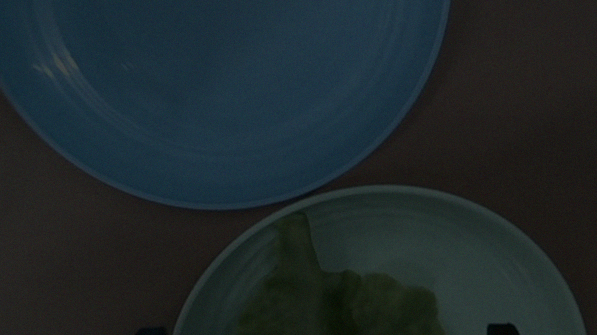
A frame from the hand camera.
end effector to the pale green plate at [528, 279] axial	89 mm
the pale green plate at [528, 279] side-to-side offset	right by 89 mm
